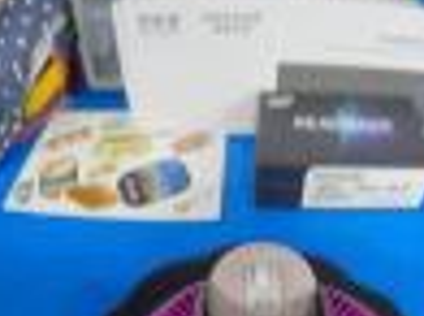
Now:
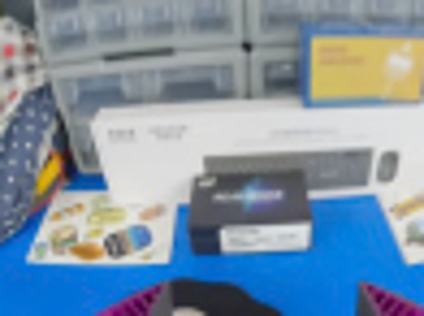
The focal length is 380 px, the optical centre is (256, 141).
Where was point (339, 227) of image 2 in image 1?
out of view
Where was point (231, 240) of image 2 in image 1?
[319, 188]
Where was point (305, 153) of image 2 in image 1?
[417, 74]
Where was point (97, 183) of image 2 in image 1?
[113, 102]
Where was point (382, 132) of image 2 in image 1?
out of view
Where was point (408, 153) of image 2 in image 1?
out of view
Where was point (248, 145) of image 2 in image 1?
[346, 51]
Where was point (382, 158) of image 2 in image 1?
out of view
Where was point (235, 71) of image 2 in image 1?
out of view
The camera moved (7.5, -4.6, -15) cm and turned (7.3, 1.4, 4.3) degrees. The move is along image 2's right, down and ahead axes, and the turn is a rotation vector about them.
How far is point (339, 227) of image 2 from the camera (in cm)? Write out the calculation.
In image 1: out of view, so can't triangulate
Depth by eye ≈ 48.0 cm
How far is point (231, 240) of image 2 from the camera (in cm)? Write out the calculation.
In image 1: (319, 188)
Lens distortion: small
Without the rotation = (319, 188) rotated by (-7.3, -1.4, -4.3) degrees = (316, 233)
Parallax in x = 316 − 231 = 85 px
Pixels from centre = 316 − 256 = 60 px
Depth = (focal length × move right − pixels from centre × move ahead) / parallax = (380 × 7.5 − 60 × (-15)) / 85 = (2850 − (-900)) / 85 = 3750 / 85 = 44.1 cm
